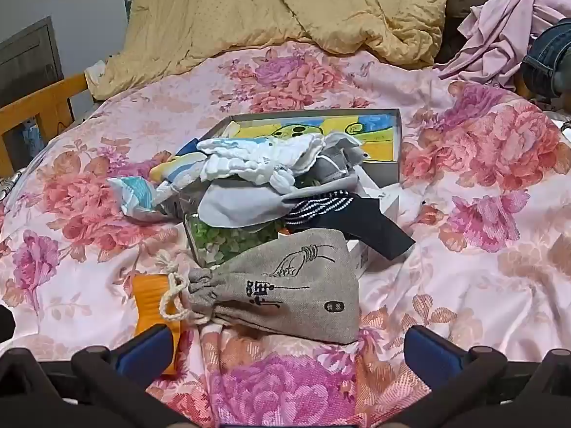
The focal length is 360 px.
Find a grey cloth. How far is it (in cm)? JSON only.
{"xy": [236, 204], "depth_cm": 34.1}
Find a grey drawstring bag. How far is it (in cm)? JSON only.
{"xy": [285, 292], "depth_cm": 26.3}
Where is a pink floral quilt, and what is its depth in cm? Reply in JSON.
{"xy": [504, 272], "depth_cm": 28.0}
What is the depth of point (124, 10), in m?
1.251
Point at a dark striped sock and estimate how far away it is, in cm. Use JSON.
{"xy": [333, 207], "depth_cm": 32.9}
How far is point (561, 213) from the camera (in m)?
0.265
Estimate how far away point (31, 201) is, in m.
0.439
